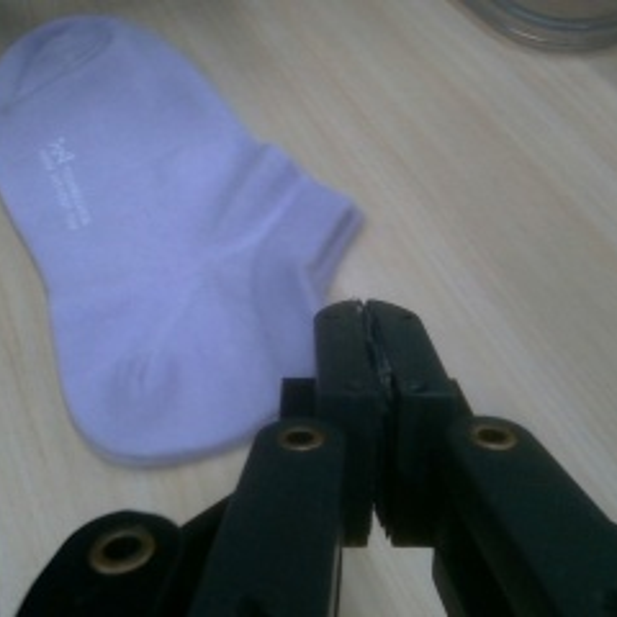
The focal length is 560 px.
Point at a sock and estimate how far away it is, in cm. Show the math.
Position in the image: (188, 237)
Edges: (39, 268), (307, 177)
Size in pixels = √((307 − 39)² + (268 − 177)²) = 283 px
Actual size ≈ 9.1 cm
Distance from the camera = focal length × actual size ÷ size in pixels = 560 × 9.1 ÷ 283 = 18.0 cm
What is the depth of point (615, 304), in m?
0.159
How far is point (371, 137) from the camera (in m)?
0.198
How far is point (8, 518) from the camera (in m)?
0.137
